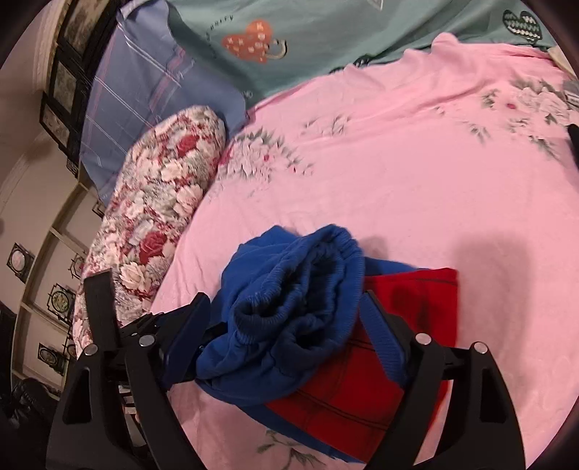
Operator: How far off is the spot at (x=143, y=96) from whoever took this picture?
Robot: 58.8 cm.
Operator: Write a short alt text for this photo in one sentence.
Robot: A robot gripper reaches toward a bunched-up blue cloth and a red cloth on a pink floral bedspread.
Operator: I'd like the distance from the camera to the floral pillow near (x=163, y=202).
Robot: 46.4 cm.
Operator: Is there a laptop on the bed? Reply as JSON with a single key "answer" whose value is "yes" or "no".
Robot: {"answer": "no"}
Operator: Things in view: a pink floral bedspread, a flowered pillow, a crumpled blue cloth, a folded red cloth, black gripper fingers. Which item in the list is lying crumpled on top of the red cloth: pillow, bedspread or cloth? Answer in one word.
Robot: Cloth
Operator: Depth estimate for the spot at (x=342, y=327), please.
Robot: 14.0 cm.
